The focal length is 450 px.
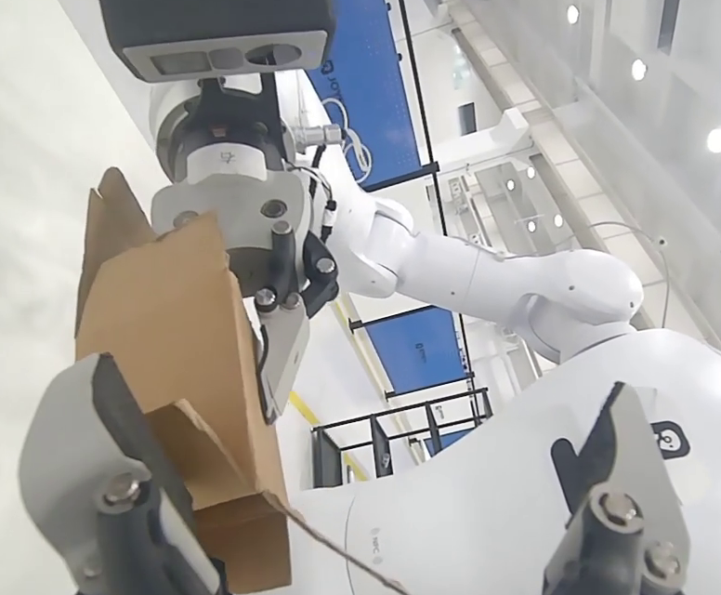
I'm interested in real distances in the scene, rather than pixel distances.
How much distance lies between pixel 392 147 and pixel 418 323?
161.2 cm

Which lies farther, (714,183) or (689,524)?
(714,183)

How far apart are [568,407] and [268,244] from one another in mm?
316

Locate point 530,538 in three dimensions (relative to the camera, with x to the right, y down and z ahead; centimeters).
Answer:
(14.7, 20.7, 35.0)

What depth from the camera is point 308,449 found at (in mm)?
2535

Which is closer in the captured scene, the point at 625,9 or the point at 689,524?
the point at 689,524

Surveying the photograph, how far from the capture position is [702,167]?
13.894ft

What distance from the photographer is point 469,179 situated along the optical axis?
6.395 metres

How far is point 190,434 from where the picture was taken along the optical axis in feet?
0.375

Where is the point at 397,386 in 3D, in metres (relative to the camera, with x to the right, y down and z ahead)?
(0.380, 0.919, 4.558)

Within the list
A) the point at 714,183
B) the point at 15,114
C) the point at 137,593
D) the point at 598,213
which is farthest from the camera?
the point at 598,213

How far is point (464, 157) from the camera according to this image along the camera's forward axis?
20.363 ft

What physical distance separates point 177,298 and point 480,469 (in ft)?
1.168

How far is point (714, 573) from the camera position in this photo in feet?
0.872

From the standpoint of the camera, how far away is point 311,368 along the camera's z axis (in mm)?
3010

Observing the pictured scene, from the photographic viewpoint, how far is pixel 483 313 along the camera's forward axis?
0.572 metres

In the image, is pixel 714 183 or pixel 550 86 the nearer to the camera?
pixel 714 183

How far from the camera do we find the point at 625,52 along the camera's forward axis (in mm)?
4739

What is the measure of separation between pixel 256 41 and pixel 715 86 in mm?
5163

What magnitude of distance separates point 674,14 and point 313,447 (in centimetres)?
500.6

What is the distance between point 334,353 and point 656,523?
361.4 centimetres

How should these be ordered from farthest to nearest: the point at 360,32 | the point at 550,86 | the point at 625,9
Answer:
1. the point at 550,86
2. the point at 625,9
3. the point at 360,32

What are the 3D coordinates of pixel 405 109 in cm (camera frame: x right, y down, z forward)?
(29.6, -121.5, 306.5)
